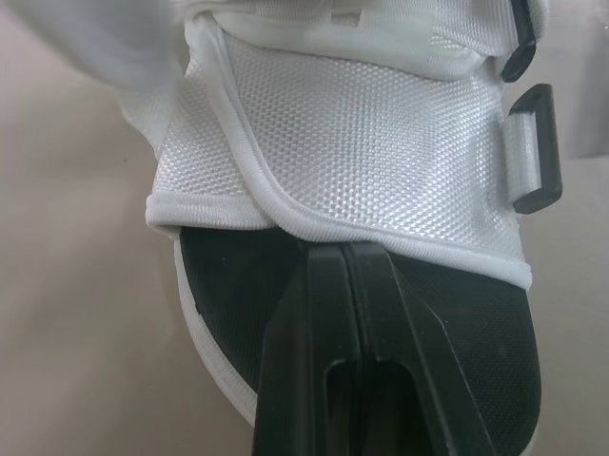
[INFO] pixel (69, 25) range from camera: 83 millimetres
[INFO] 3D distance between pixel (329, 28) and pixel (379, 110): 28 millimetres
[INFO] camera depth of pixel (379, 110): 105 millimetres
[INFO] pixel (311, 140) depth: 96 millimetres
